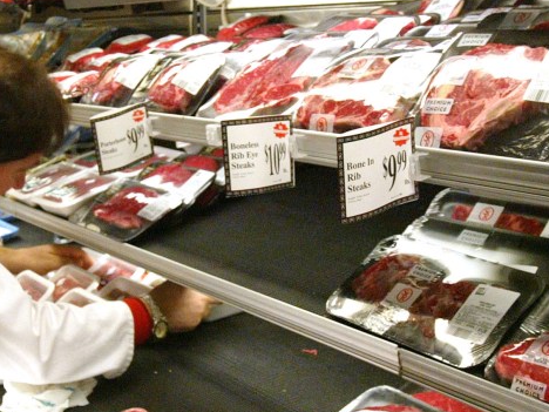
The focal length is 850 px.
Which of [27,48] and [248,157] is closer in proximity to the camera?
[248,157]

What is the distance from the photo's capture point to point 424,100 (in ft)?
4.98

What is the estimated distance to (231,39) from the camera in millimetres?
2503

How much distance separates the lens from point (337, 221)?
217cm

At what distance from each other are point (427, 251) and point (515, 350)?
1.40 feet

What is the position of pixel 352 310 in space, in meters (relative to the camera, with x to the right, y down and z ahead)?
(0.15, 0.20, 1.62)

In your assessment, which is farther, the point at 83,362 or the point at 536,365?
the point at 83,362

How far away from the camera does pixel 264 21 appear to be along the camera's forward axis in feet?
8.73

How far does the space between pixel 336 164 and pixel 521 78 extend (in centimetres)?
34

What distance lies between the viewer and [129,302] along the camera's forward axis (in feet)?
7.52

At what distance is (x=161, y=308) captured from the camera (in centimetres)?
235

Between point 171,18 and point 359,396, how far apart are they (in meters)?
1.77

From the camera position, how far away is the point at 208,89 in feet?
6.99

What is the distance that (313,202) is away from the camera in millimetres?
2333

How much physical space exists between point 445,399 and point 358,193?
0.91 meters

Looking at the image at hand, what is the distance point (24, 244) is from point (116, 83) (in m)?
0.97

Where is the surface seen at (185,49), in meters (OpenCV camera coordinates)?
(-0.26, -0.45, 2.48)

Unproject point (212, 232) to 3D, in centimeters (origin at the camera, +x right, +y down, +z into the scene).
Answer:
(-16, 7, 220)

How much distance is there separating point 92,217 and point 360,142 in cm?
124

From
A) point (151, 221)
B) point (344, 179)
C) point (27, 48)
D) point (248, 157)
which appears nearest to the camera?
point (344, 179)

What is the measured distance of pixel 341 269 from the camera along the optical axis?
1850 millimetres

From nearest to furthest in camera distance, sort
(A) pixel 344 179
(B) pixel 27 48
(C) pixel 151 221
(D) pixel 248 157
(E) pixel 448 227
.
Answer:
1. (A) pixel 344 179
2. (D) pixel 248 157
3. (E) pixel 448 227
4. (C) pixel 151 221
5. (B) pixel 27 48
